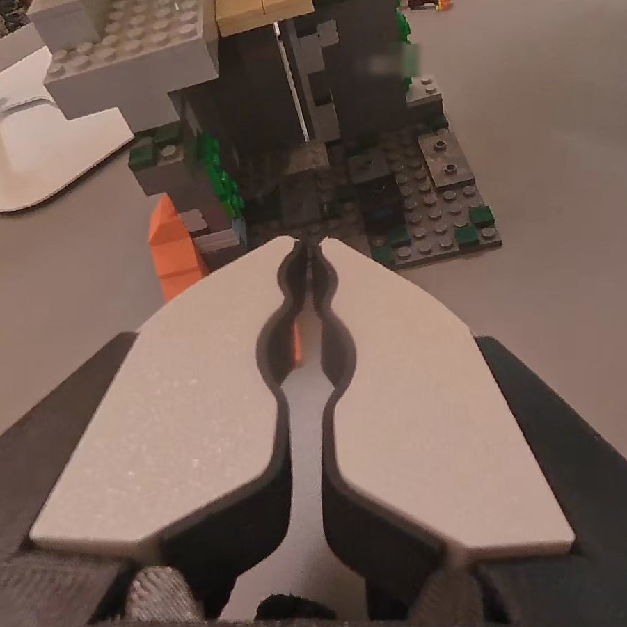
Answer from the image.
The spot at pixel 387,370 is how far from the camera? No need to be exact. 9 centimeters
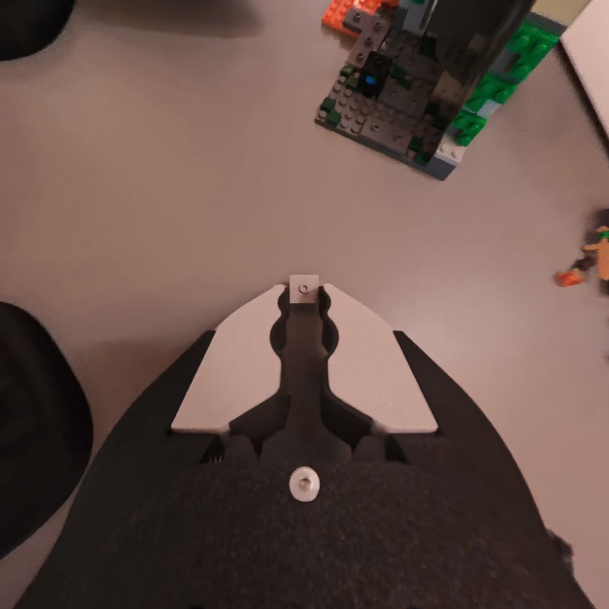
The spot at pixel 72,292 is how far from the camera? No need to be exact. 15 centimeters
